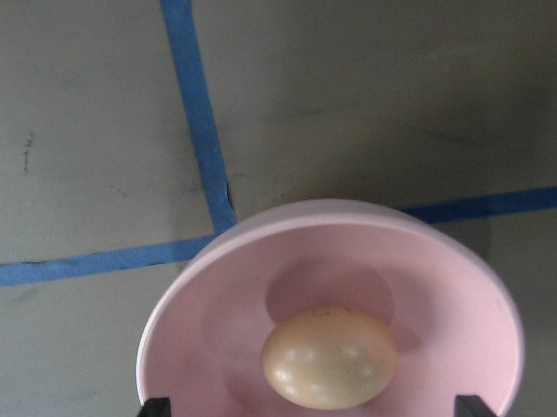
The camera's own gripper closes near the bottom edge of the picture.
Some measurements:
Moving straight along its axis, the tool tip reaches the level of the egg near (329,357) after 0.024 m.
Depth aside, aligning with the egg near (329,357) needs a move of 0.010 m right and 0.009 m up.
